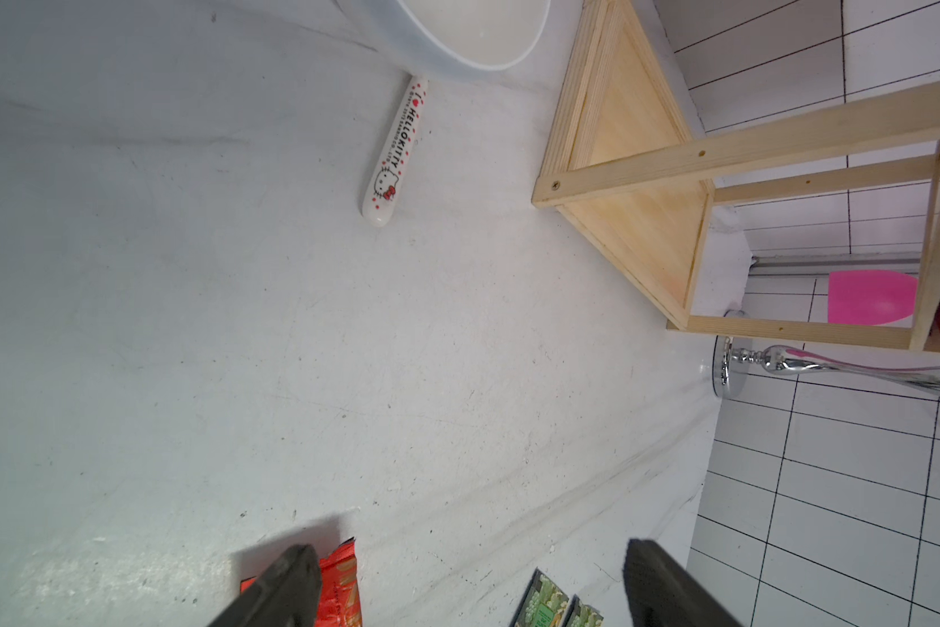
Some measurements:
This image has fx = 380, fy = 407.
Question: gripper axis vs the thin white stick near 392,159: inside 48 millimetres? Yes or no?
Answer: no

Question: how far forward along the approach axis is the thin white stick near 392,159 relative to the finger tips
(in millimetres)
Answer: 160 millimetres

